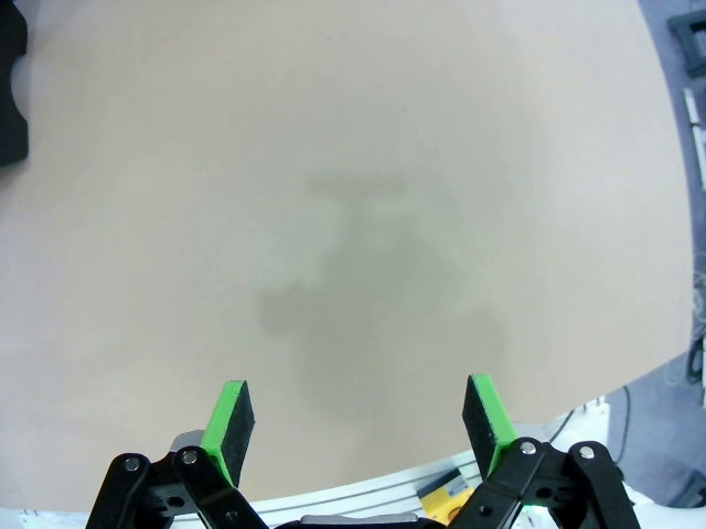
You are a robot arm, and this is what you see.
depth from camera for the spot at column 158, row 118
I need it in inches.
11.8 in
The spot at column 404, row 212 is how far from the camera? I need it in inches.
13.3 in
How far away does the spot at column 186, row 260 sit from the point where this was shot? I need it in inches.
12.5 in
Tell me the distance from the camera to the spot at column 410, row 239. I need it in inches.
13.5 in
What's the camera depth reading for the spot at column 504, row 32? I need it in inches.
13.0 in
